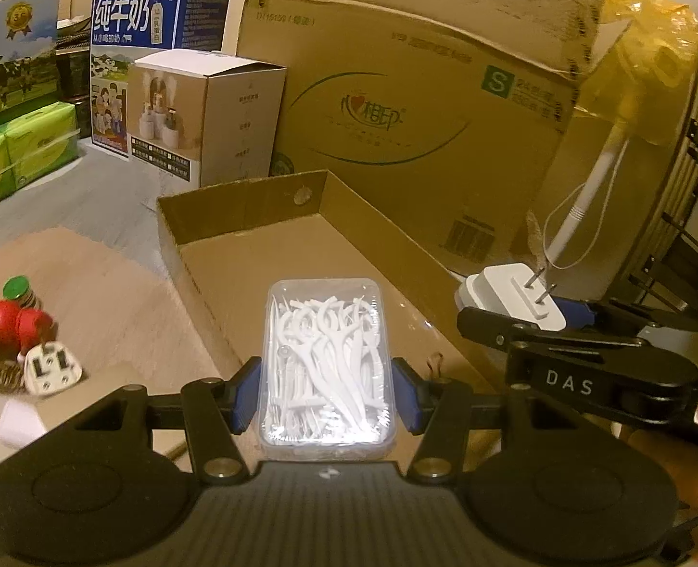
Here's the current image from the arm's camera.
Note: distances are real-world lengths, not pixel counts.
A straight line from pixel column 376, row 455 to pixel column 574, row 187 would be 90.8 cm long.
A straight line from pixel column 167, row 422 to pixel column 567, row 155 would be 98.9 cm long.
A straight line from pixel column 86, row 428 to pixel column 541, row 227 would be 102.2 cm long.
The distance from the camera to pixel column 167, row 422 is 8.3 cm.
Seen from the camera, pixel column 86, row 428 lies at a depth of 6.4 cm.
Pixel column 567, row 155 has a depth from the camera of 76.0 cm.
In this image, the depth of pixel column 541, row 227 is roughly 87.5 cm.
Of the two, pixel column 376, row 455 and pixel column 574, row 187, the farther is pixel column 574, row 187.
